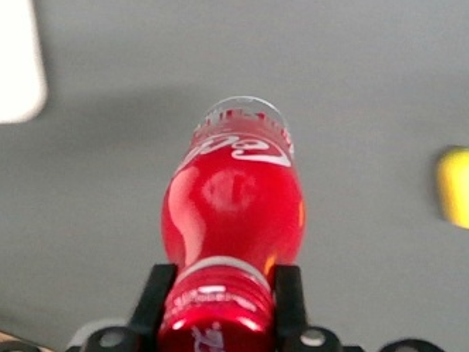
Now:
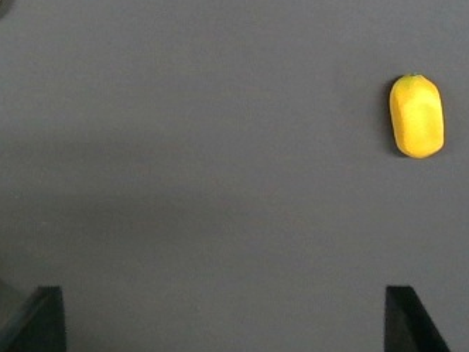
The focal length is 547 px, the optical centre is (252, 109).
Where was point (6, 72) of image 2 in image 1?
[53, 166]
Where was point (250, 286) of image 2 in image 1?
hidden
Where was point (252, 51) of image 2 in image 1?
[301, 135]
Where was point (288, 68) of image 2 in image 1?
[339, 150]
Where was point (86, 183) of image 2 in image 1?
[140, 265]
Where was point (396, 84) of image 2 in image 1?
[450, 167]
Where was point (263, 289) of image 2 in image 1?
hidden
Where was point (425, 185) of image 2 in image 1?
out of view
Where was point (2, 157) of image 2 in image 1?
[54, 245]
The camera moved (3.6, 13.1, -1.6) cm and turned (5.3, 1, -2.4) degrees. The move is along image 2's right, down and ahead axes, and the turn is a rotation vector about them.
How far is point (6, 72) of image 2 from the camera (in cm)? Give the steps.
In image 1: (53, 166)
Lens distortion: small
With the camera's turn undone = (53, 166) rotated by (-5.3, -1, 2.4) degrees = (36, 210)
Shift in y = 210 - 72 = 138 px
Pixels from centre = 210 - 109 = 101 px
Depth = (focal length × move down - pixels from centre × move ahead) / shift = (547 × 13.1 - 101 × (-1.6)) / 138 = (7165.7 - (-161.6)) / 138 = 7327.3 / 138 = 53.1 cm
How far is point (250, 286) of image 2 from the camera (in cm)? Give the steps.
In image 1: hidden, so can't triangulate
Depth ≈ 58.1 cm
